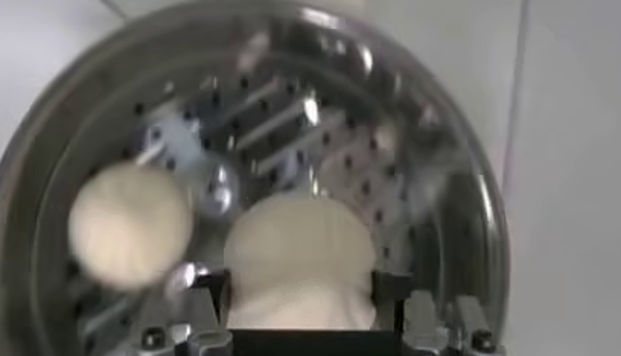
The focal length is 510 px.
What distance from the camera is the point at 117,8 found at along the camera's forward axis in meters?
0.496

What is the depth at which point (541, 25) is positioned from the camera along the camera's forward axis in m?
0.617

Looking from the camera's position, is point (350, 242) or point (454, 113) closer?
point (350, 242)

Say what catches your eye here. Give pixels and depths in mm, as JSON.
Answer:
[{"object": "steamer", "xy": [29, 204], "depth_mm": 291}]

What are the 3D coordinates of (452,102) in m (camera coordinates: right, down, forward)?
(0.088, -0.047, 0.318)

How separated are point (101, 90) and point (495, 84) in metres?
0.445

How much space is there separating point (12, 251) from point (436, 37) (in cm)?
48.0

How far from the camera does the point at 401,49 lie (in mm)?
320

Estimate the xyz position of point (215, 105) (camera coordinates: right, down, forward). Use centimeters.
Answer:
(-6.8, -5.2, 35.6)

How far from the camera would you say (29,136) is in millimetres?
258

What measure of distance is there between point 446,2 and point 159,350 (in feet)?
1.813

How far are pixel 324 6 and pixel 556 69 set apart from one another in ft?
1.352

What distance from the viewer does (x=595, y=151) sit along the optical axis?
0.606m

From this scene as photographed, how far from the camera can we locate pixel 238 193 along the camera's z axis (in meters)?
0.350

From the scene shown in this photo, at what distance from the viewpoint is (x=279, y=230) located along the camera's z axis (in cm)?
23.6

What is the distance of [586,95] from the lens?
616mm

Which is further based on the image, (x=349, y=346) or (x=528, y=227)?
(x=528, y=227)

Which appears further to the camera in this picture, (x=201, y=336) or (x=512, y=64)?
(x=512, y=64)
